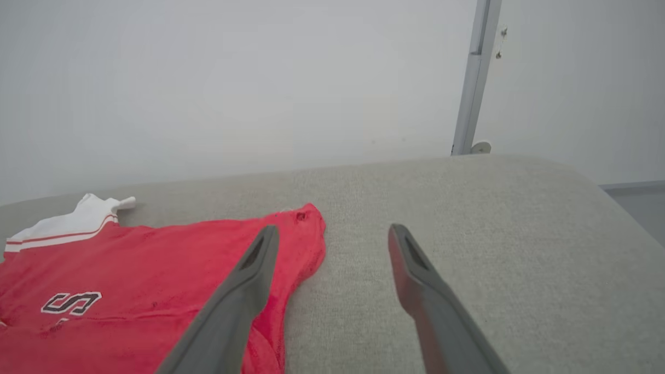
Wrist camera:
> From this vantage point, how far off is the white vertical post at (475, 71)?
Roughly 52.5 cm
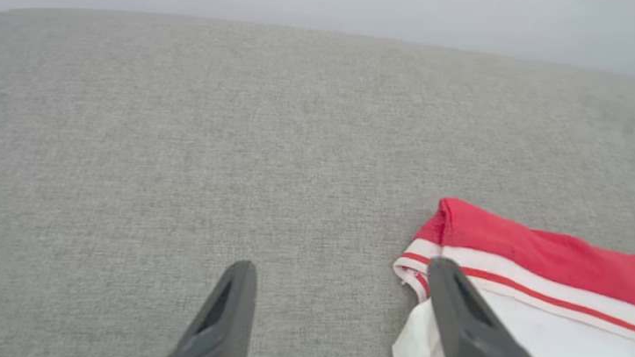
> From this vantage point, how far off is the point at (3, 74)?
Roughly 31.8 cm
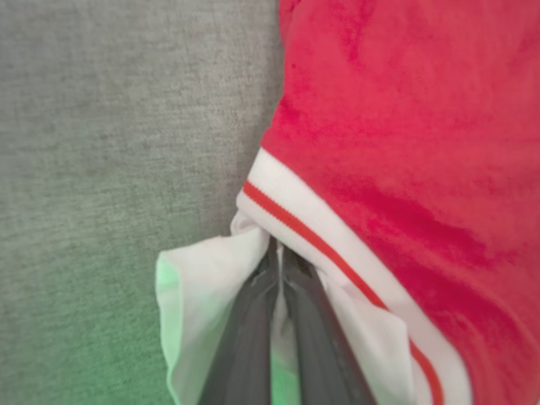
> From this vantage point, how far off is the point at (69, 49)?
Roughly 7.9 cm
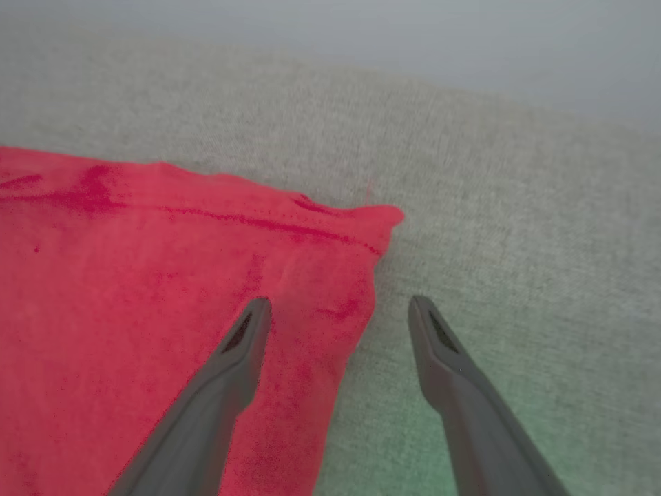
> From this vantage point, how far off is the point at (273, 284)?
Roughly 13.3 cm
